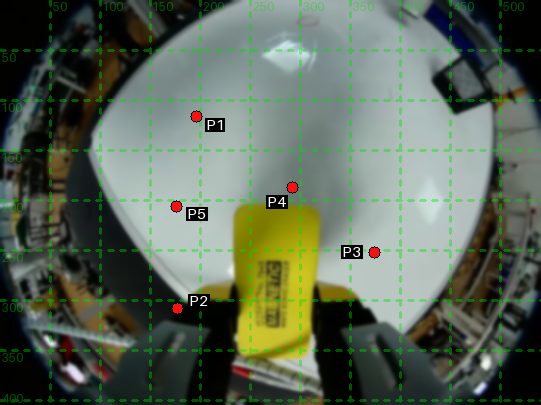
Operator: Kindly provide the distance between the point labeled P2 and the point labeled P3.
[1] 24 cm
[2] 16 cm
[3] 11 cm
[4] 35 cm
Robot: 1
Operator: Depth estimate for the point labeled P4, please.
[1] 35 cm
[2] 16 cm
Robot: 2
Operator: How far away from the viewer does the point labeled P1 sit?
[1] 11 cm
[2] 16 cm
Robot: 2
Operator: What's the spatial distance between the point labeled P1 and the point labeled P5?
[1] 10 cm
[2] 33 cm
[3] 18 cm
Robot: 1
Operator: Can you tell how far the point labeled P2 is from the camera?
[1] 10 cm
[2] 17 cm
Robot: 2
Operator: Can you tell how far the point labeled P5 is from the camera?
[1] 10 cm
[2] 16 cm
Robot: 2
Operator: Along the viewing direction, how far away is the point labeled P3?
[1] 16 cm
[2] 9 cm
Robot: 1
